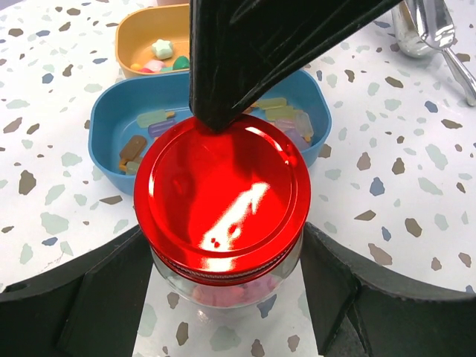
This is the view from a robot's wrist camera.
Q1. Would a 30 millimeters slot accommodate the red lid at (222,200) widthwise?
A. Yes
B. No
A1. B

